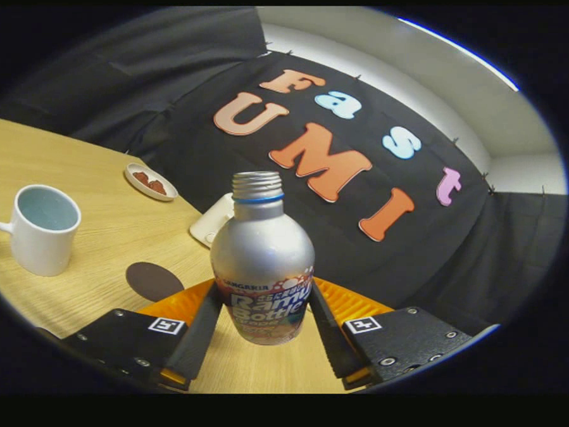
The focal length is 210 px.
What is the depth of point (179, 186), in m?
0.916
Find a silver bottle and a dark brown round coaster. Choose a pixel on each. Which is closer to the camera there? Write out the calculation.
Silver bottle: pixel (261, 251), depth ≈ 10.7 cm
Dark brown round coaster: pixel (154, 283), depth ≈ 26.2 cm
Comparison: 10.7 < 26.2
Closer to the camera: silver bottle
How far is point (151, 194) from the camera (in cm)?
51.7
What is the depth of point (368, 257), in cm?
84.0
